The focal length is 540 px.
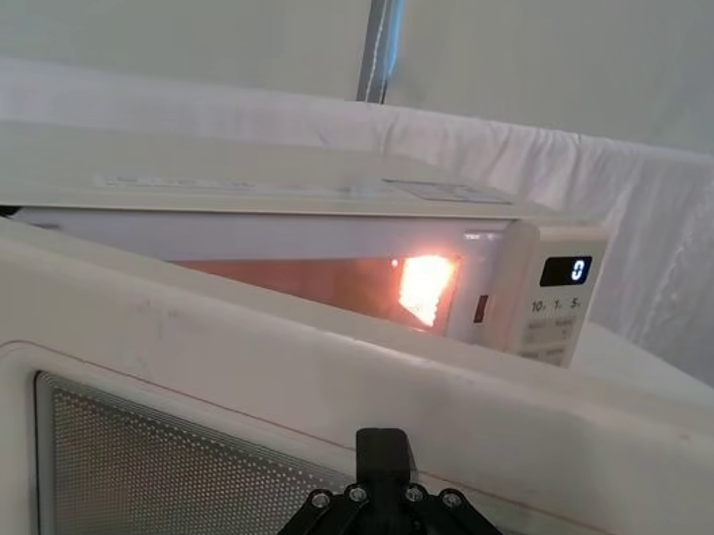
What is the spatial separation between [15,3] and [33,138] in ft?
1.380

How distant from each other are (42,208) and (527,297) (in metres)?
0.314

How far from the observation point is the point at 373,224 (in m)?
0.333

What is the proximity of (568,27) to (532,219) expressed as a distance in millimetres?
813

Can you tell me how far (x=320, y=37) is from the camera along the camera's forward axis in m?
0.851

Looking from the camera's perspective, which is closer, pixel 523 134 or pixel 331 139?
pixel 331 139

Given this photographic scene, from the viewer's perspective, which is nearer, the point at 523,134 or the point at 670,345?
the point at 523,134

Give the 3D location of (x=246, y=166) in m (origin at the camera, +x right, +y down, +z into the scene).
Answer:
(-0.084, -0.076, 0.402)

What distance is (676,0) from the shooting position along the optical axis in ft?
3.580

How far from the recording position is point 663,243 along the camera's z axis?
102.6 cm

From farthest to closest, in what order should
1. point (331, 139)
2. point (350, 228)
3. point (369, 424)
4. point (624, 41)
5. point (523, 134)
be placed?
point (624, 41) → point (523, 134) → point (331, 139) → point (350, 228) → point (369, 424)

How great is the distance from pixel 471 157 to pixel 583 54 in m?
0.491

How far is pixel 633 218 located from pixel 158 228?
92.3 centimetres

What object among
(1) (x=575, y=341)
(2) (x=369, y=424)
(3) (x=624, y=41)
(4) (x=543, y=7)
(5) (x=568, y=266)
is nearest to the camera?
(2) (x=369, y=424)

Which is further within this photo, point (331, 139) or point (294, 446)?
point (331, 139)

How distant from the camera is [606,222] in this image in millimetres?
938

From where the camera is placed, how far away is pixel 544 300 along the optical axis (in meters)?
0.407

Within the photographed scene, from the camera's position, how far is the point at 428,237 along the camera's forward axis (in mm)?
359

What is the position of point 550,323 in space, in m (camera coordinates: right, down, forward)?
(0.151, 0.044, 0.421)

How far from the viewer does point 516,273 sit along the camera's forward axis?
0.393 meters

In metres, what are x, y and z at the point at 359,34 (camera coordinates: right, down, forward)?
(0.004, -0.387, 0.876)

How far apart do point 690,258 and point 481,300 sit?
2.910 ft

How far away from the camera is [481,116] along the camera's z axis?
1.040 meters
